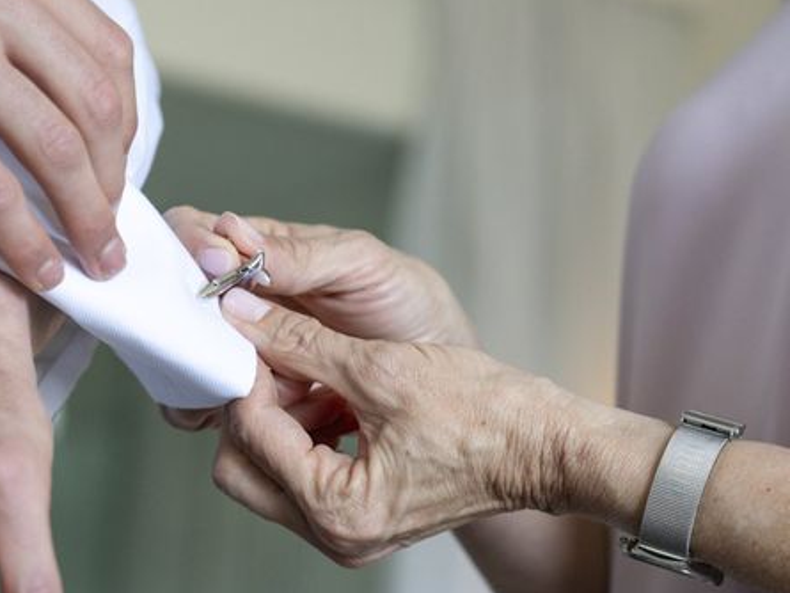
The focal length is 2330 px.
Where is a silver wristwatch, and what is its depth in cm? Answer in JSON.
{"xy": [680, 496], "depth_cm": 77.3}
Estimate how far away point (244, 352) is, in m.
0.819
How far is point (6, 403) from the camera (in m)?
0.701
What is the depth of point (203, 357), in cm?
79.0
